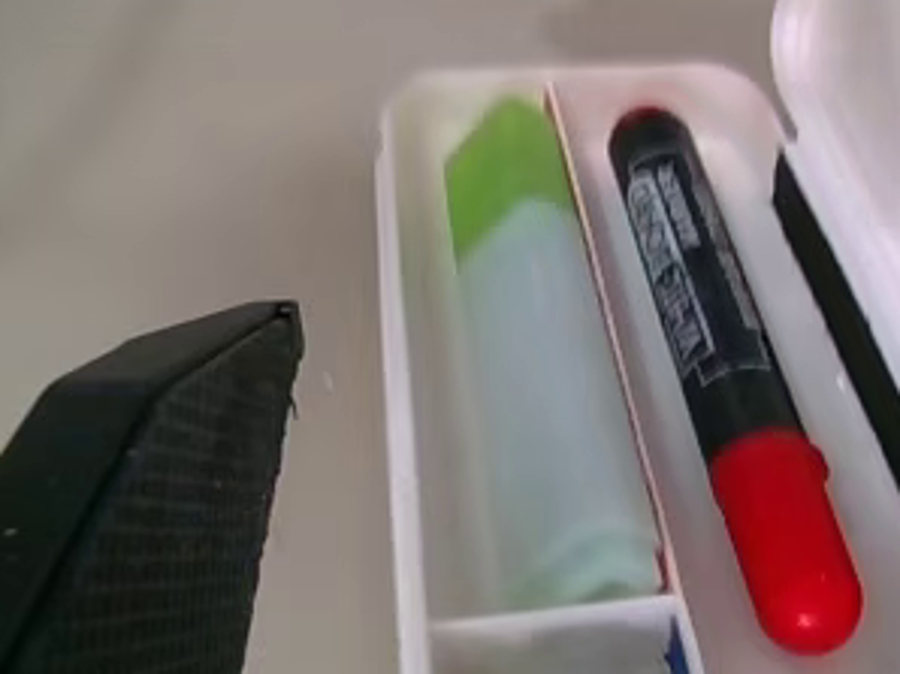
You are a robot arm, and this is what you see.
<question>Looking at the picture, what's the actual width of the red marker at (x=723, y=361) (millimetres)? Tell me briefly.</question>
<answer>Best guess: 18 mm.</answer>
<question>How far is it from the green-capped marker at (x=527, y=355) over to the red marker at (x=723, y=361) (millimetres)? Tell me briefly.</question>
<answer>Roughly 34 mm.</answer>
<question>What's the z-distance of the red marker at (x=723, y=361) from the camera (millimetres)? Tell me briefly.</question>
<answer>Roughly 209 mm.</answer>
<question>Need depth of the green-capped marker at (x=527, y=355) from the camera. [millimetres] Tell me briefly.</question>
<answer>Roughly 209 mm.</answer>
